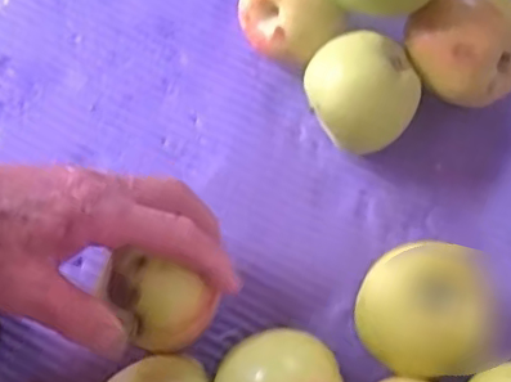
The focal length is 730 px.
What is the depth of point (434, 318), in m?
0.346
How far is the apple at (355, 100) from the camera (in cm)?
41.2
